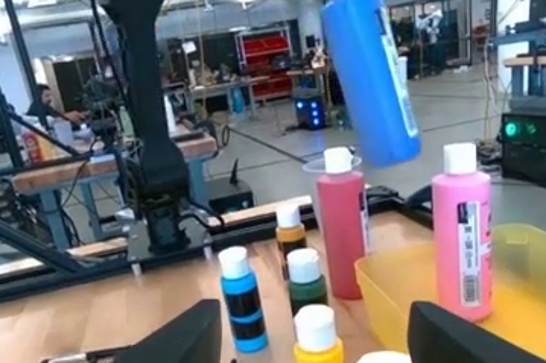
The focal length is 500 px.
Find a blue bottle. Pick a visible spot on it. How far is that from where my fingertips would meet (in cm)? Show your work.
Where the fingertips would meet: at (322, 322), depth ≈ 10.9 cm
Blue bottle: at (356, 15), depth ≈ 37.3 cm
Forward = object depth − fingertip depth = 37.3 − 10.9 = 26.4 cm
Right of the fingertips ≈ 5.2 cm
Down from the fingertips ≈ -18.7 cm
Total distance = √(forward² + right² + down²) = √(26.4² + 5.2² + (-18.7)²) = 32.8 cm
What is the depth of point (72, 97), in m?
2.565
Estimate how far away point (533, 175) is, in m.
3.443
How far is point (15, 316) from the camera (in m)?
0.643
